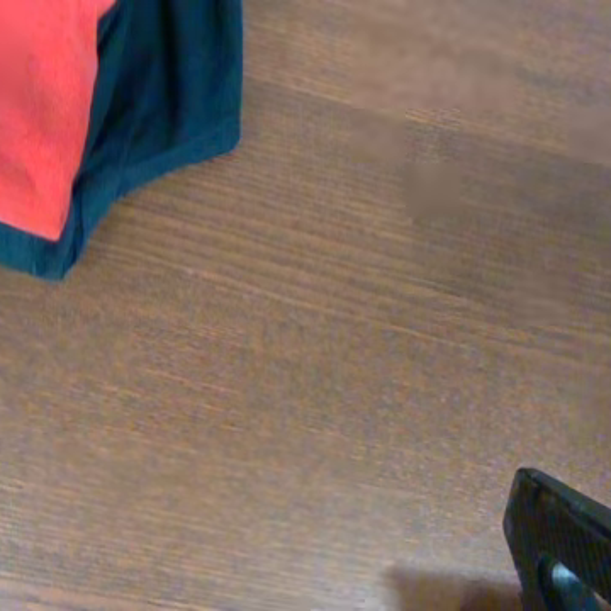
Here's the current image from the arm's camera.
(1) If the image were rotated by four quarter turns, would the dark garment at (168, 78) sit on the right or left?
Solution: Left.
(2) Turning the photo upside down by flipping it top to bottom, on which side would the dark garment at (168, 78) appear, right or left?
Solution: Left.
